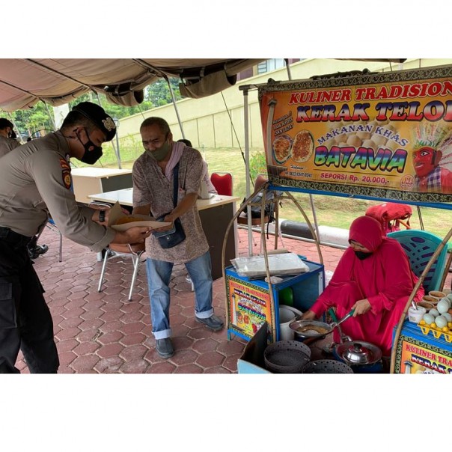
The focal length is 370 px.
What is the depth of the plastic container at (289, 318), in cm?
290.0
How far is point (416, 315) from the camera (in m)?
2.03
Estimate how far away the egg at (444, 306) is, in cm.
197.7
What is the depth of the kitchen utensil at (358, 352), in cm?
248.6
